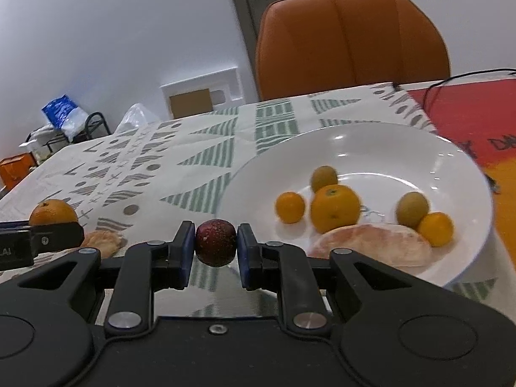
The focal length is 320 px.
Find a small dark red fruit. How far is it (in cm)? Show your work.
Position in the image: (214, 236)
Opposite edges: (215, 219), (215, 266)
Apparent size = 266 - 219 = 47 px
Physical size ≈ 1.9 cm
Distance from the camera = focal length · physical size / apparent size = 320 · 1.9 / 47 = 12.9 cm
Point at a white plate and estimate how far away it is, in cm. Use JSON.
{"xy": [383, 161], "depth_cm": 26.0}
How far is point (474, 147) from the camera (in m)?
0.260
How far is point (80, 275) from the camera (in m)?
0.073
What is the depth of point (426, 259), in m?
0.161
